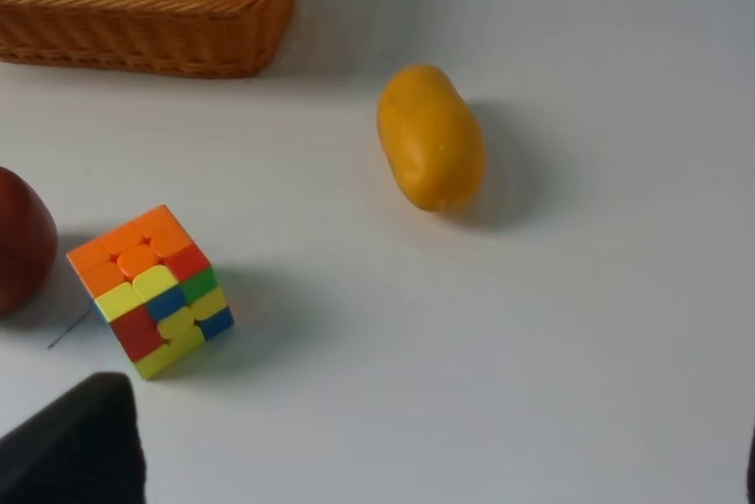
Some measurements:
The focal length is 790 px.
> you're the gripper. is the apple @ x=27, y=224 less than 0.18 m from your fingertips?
No.
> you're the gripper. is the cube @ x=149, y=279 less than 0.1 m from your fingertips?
No.
